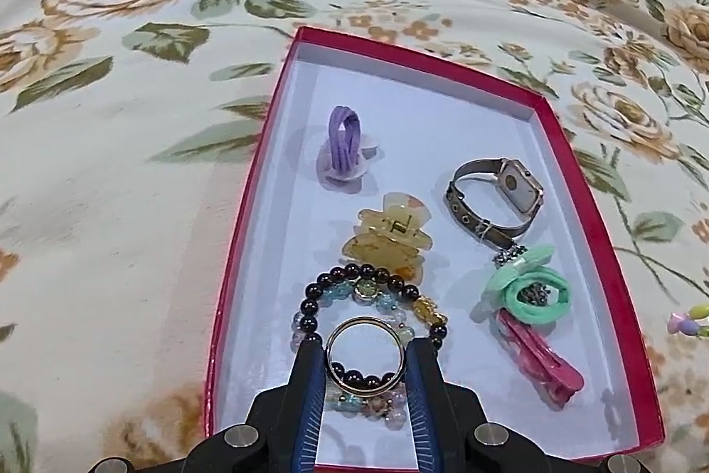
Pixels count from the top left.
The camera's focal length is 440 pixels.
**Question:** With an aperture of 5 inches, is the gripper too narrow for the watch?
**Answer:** No.

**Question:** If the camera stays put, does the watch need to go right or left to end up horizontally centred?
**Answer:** Left.

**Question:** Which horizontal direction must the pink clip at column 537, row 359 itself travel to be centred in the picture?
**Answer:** Left.

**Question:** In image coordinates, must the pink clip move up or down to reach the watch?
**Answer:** Up.

